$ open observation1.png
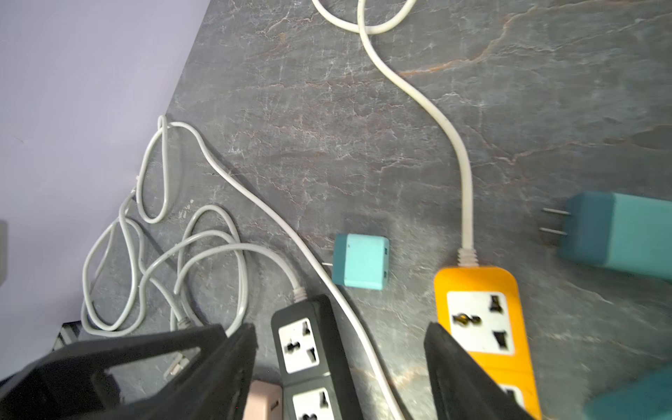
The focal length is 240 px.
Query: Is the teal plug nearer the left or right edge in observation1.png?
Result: right
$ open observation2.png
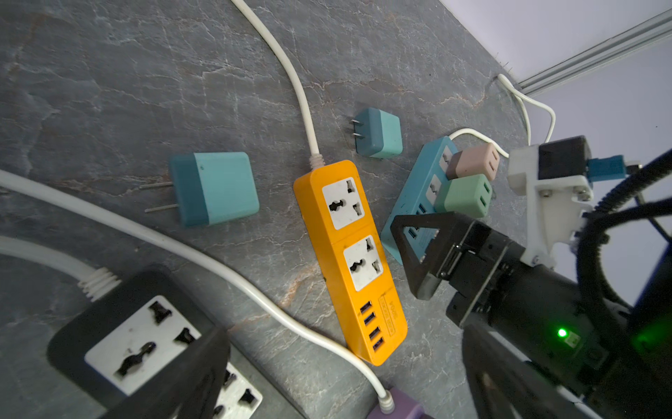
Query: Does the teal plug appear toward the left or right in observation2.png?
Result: left
